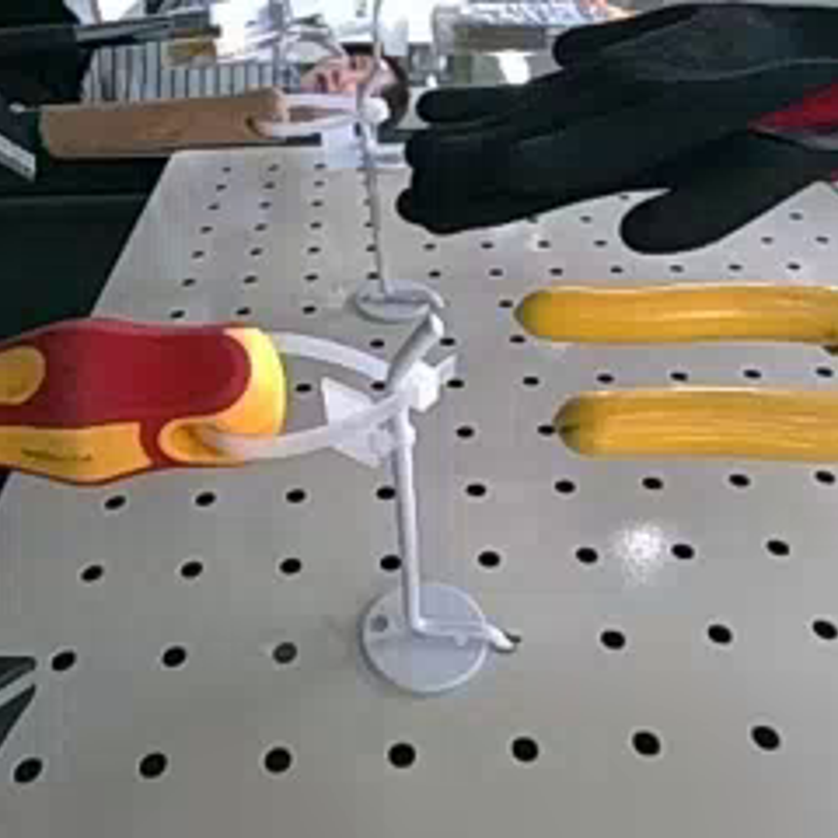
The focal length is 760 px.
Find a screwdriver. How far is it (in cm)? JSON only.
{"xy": [120, 375], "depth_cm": 13.1}
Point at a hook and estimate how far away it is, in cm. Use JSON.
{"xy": [410, 508], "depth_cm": 16.7}
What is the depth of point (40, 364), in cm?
13.1
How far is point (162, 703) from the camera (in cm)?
18.8
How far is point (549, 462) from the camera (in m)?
0.257
